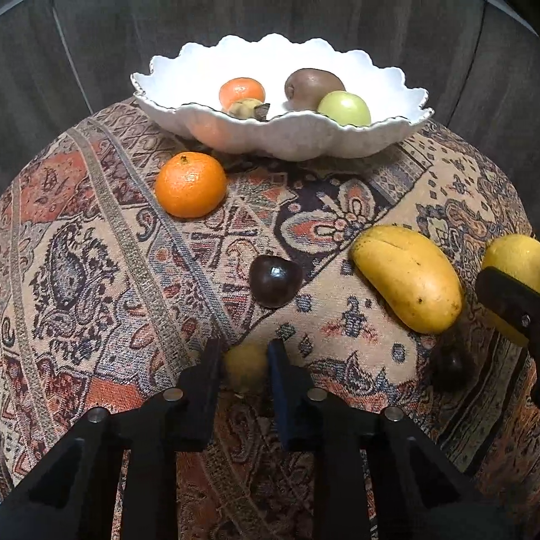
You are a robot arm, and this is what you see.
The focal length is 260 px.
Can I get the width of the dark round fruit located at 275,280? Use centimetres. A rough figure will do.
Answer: 3 centimetres
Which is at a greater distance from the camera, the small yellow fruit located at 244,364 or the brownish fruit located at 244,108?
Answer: the brownish fruit
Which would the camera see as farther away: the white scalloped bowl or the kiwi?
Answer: the kiwi
